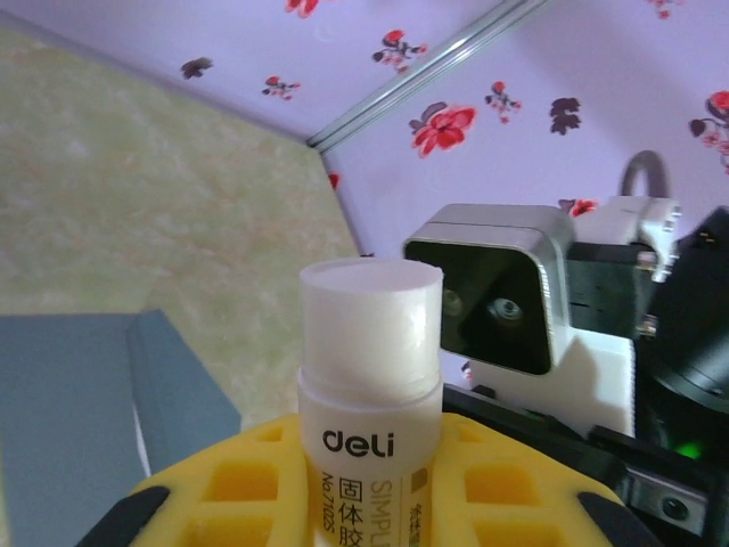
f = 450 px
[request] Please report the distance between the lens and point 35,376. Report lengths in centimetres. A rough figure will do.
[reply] 30 centimetres
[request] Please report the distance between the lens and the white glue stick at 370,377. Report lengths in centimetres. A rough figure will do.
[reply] 6 centimetres
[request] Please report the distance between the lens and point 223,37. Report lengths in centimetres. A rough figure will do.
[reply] 55 centimetres
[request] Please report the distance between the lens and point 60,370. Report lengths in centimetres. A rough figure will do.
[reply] 31 centimetres
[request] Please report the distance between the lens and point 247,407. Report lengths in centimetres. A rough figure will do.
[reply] 44 centimetres
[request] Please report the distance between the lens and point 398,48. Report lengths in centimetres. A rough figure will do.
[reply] 70 centimetres
